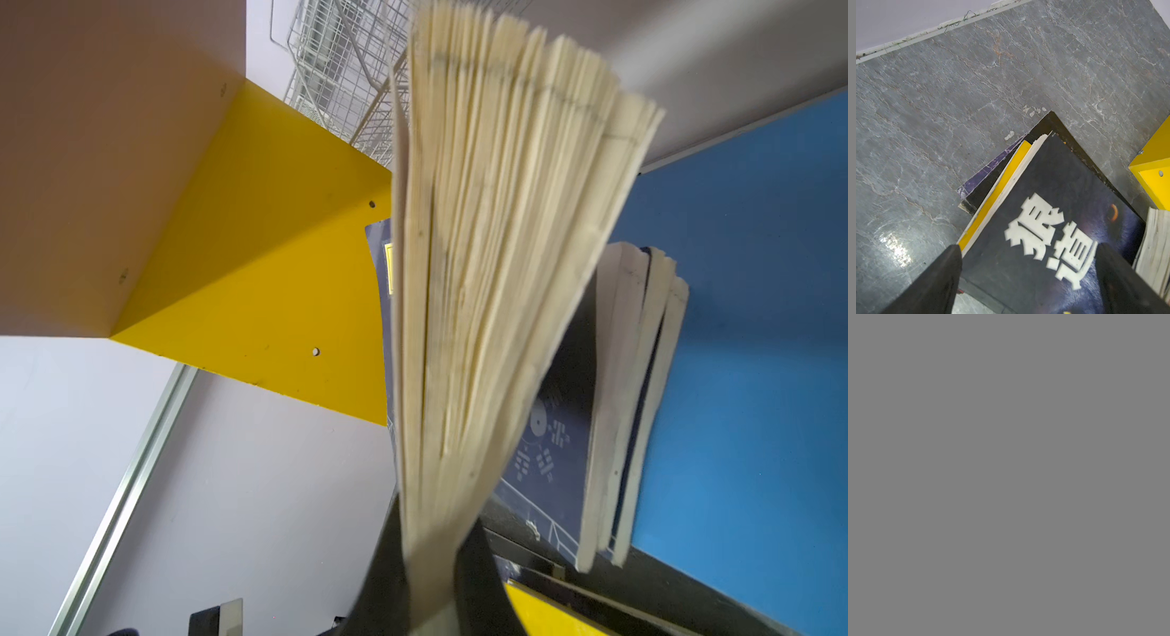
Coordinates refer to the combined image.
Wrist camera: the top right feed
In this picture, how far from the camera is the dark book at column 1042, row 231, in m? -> around 0.166 metres
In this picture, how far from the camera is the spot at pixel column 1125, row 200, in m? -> around 0.222 metres
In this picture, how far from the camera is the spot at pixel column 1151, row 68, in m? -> around 0.344 metres
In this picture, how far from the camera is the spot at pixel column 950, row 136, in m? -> around 0.228 metres
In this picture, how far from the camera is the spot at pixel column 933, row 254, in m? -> around 0.199 metres
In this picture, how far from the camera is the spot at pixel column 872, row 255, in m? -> around 0.188 metres
